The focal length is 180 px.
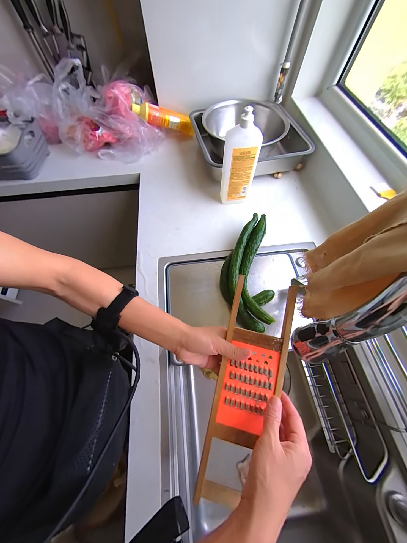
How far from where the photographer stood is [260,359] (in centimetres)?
29.3

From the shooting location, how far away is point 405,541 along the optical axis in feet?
1.02

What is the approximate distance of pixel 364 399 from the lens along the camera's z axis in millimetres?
407

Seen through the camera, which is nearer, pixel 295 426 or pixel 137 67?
pixel 295 426

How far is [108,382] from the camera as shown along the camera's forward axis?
0.30 metres

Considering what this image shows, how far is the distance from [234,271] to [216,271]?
0.07 meters

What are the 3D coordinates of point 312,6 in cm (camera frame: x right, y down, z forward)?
(31.2, -76.0, 53.1)

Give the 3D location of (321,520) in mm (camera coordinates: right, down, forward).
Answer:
(269, 566, 421)

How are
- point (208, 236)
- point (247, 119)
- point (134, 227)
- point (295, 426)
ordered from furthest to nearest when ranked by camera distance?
point (134, 227) > point (208, 236) > point (247, 119) > point (295, 426)

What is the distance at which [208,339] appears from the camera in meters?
0.29

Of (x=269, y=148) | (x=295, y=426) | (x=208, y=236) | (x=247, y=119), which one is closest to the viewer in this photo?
(x=295, y=426)

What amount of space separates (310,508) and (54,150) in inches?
55.65

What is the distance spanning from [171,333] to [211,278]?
24.0cm

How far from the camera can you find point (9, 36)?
0.74m

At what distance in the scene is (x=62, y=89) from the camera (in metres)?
0.71

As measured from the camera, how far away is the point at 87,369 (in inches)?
12.25

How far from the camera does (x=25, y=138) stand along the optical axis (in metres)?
0.65

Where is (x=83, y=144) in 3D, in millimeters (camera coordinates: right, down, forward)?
(-463, -489, 711)

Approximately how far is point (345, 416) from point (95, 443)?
550 millimetres

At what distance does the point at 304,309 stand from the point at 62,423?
0.41 m

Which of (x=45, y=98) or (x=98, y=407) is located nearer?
(x=98, y=407)

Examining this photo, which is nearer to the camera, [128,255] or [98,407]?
[98,407]

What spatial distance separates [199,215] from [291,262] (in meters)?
0.32
